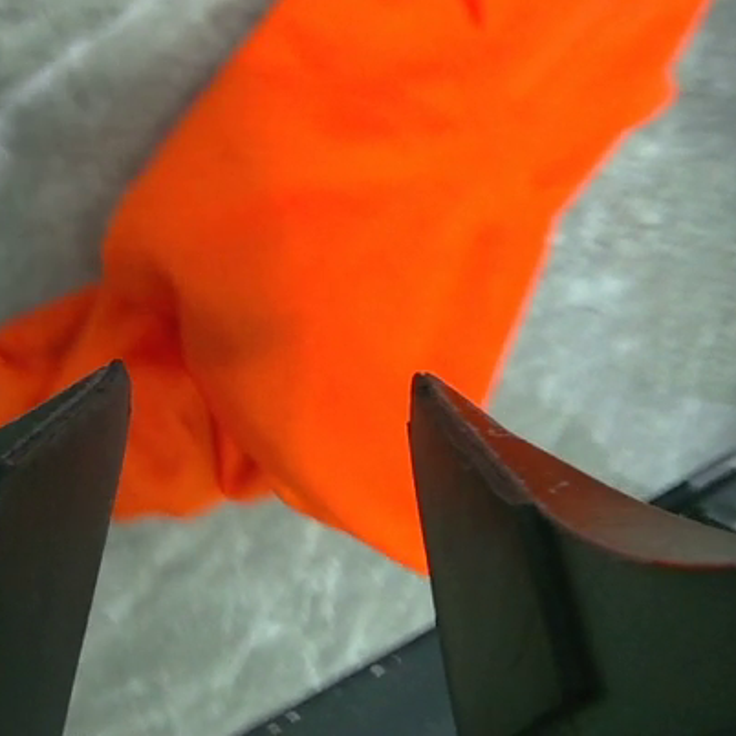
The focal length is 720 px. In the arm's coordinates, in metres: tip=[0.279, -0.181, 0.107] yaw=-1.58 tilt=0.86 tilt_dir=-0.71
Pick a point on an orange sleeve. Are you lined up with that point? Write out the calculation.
Orange sleeve: pixel (332, 231)
Where the gripper would land if lowered straight down: (131, 310)
Offset right in the picture ≈ 0.060 m
Offset up in the picture ≈ 0.020 m
Picture right, in the arm's axes = (cos(yaw), sin(yaw)) = (cos(-1.58), sin(-1.58)) = (-0.009, -1.000)
Picture up, in the arm's axes = (-sin(yaw), cos(yaw)) = (1.000, -0.009)
Move = offset right × picture right + offset up × picture up = 0.060 × (-0.009, -1.000) + 0.020 × (1.000, -0.009) = (0.019, -0.060) m
Goal = tip + move = (0.279, -0.181) + (0.019, -0.060) = (0.298, -0.241) m
Distance to move = √(0.019² + (-0.060)²) = 0.063 m
Lined up (within 0.02 m)? 0.063 ≥ 0.02, so no
